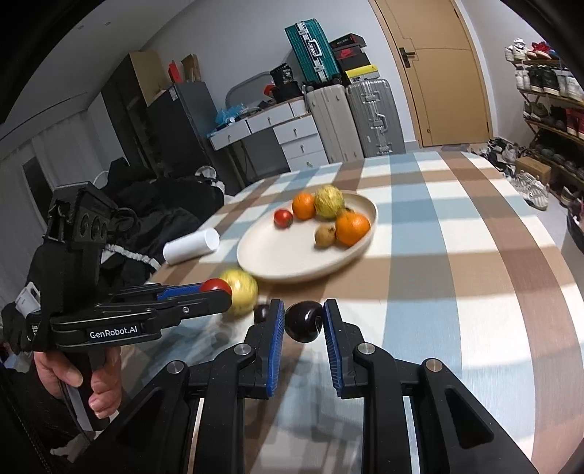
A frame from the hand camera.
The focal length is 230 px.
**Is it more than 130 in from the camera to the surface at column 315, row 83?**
No

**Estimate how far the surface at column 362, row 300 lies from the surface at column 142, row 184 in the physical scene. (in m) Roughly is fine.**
About 0.96 m

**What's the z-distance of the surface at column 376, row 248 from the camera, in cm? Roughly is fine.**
About 27 cm

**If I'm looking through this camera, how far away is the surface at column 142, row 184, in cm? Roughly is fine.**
About 73 cm

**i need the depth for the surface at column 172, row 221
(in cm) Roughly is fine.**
About 74 cm

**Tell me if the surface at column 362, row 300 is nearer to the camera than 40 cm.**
Yes

